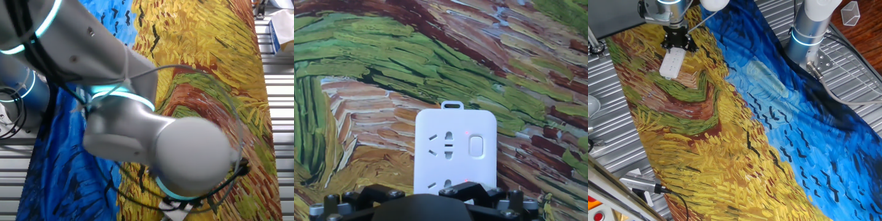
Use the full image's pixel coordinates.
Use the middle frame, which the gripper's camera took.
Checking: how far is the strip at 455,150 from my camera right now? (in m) 0.248
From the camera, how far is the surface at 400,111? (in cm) 27.1
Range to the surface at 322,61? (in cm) 26.7
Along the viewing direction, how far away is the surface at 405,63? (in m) 0.274
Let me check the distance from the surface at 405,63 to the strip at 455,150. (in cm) 9.9
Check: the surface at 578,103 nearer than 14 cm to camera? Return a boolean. false
